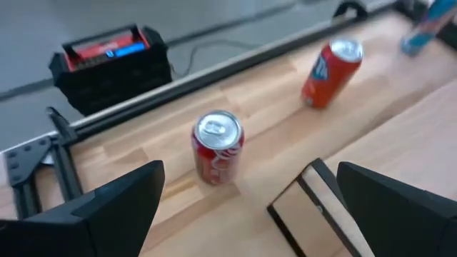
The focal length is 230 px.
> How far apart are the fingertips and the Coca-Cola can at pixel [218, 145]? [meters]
0.15 m
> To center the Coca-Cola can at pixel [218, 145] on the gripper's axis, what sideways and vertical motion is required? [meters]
0.02 m to the left, then 0.05 m down
